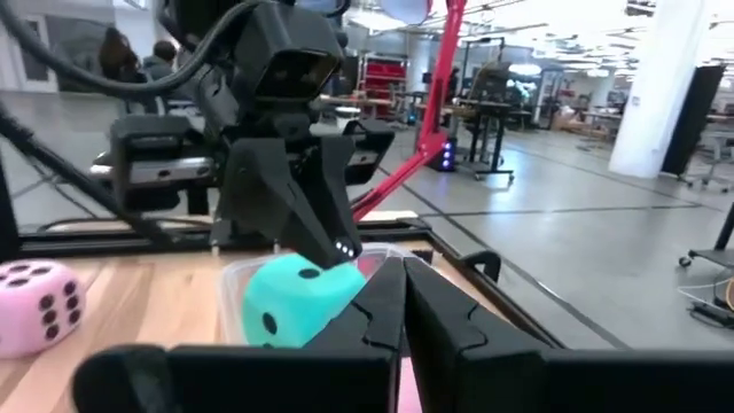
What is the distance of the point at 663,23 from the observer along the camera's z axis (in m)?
4.560

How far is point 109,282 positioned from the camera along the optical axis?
546mm

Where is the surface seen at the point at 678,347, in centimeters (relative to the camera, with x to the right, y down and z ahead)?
(160.1, 71.8, 191.0)

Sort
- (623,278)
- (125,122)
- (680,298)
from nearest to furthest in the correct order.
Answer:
(125,122) → (680,298) → (623,278)

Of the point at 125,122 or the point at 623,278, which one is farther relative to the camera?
the point at 623,278

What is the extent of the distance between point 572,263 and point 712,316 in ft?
2.586

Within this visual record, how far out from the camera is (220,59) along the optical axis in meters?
0.238

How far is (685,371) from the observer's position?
0.115 ft

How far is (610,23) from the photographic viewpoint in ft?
18.204

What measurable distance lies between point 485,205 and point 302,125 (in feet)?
12.435

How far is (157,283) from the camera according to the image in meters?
0.557

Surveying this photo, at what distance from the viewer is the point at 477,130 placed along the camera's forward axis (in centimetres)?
452.4

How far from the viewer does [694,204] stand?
14.565ft

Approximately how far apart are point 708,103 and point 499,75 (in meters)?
2.821

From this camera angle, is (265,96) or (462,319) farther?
(265,96)

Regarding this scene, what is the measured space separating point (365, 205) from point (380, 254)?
0.237 metres

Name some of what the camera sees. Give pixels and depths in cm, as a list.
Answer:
- cyan die [296, 301]: 26.8 cm

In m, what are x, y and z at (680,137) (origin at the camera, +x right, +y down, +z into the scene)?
(4.152, -0.934, 4.913)
